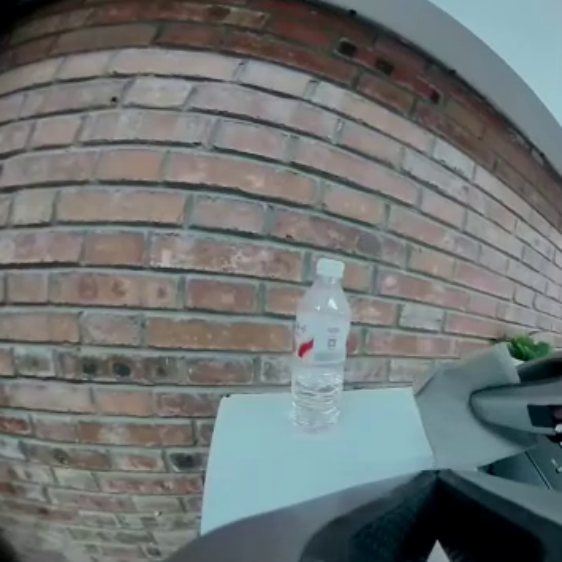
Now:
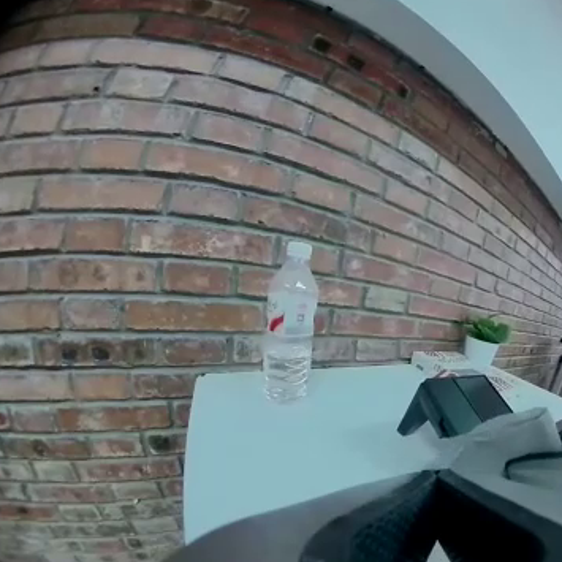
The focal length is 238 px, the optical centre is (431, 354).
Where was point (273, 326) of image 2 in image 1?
[301, 352]
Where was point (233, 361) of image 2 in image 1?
[260, 382]
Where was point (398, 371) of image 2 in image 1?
hidden
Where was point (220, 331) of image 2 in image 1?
[246, 351]
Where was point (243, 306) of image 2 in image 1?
[270, 325]
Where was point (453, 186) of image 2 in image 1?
[490, 195]
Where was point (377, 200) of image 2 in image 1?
[412, 211]
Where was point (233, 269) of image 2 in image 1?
[260, 286]
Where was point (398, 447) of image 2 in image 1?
hidden
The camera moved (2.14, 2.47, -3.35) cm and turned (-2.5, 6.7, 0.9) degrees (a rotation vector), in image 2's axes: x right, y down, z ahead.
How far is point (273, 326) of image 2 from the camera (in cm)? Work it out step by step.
In image 1: (301, 352)
Lens distortion: too large to triangulate
Depth ≈ 27.8 cm
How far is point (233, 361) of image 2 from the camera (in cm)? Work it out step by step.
In image 1: (260, 382)
Lens distortion: too large to triangulate
Depth ≈ 34.9 cm
